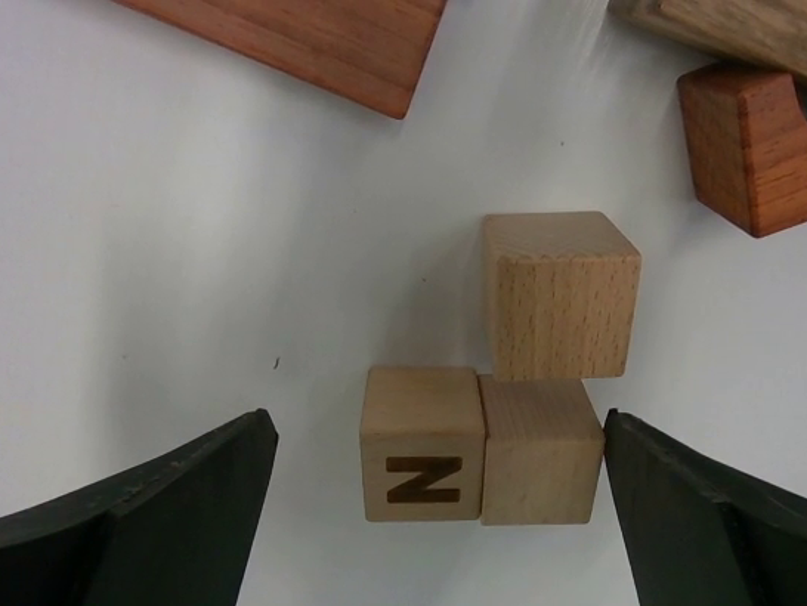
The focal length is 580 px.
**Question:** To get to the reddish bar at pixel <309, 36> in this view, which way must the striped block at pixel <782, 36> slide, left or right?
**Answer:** left

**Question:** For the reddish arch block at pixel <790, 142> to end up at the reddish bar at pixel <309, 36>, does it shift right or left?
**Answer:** left

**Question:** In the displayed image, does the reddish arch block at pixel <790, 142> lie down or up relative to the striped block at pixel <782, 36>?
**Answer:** down

